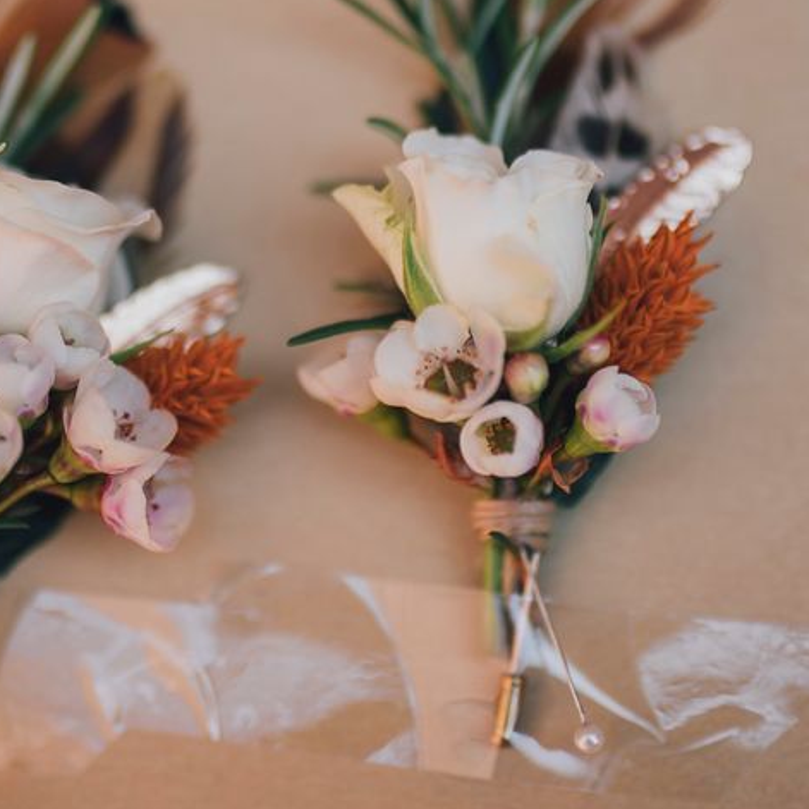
Check whether the distance from the camera to the white rose bloom located at (485, 227) exceeds 500 mm. Answer yes or no. Answer: no
The white rose bloom located at (485, 227) from the orange spiky flower located at (651, 299), distance? Answer: 22 mm
What is the distance between the point at (351, 557) and the point at (768, 730), measured point to point? Answer: 55 mm
In terms of distance to the camera, which is greater: the point at (723, 60) or the orange spiky flower located at (651, 299)? Answer: the point at (723, 60)
Is it more than 400 mm from the camera to the point at (88, 279)? Answer yes or no. Answer: no
